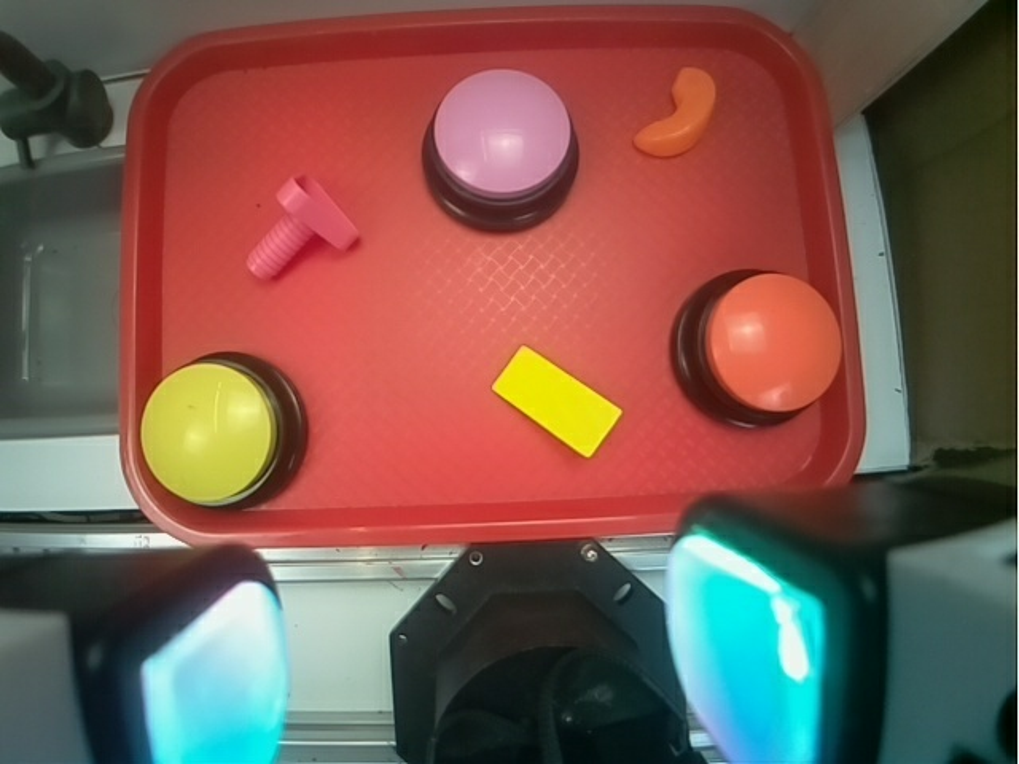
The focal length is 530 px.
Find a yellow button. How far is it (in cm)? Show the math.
Location: (217, 432)
Edge pixels: (178, 493), (239, 371)
Size in pixels = √((239 - 178)² + (493 - 371)²) = 136 px
Real size ≈ 6.9 cm
Depth = focal length × real size / size in pixels = 530 × 6.9 / 136 = 26.9 cm
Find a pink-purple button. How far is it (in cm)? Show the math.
Location: (502, 142)
Edge pixels: (454, 86), (548, 179)
Size in pixels = √((548 - 454)² + (179 - 86)²) = 132 px
Real size ≈ 6.9 cm
Depth = focal length × real size / size in pixels = 530 × 6.9 / 132 = 27.7 cm
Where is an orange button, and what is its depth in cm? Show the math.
Location: (768, 341)
Edge pixels: (727, 297), (822, 392)
Size in pixels = √((822 - 727)² + (392 - 297)²) = 134 px
Real size ≈ 6.8 cm
Depth = focal length × real size / size in pixels = 530 × 6.8 / 134 = 26.9 cm
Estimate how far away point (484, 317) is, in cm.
29.2
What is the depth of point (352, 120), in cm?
30.0
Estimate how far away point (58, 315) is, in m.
0.305
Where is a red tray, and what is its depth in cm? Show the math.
Location: (398, 358)
Edge pixels: (123, 291), (845, 260)
Size in pixels = √((845 - 123)² + (291 - 260)²) = 723 px
Real size ≈ 40.2 cm
Depth = focal length × real size / size in pixels = 530 × 40.2 / 723 = 29.5 cm
